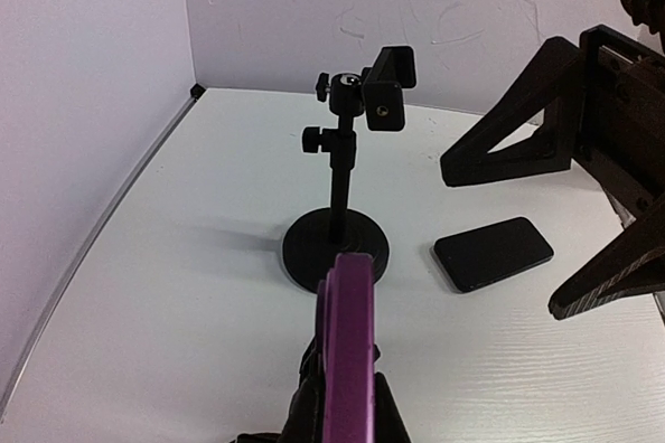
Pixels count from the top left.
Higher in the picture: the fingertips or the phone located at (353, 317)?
The phone located at (353, 317) is higher in the picture.
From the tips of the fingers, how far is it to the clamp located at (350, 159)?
The gap is 24.0 centimeters.
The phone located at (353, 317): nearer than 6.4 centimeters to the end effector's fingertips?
Yes
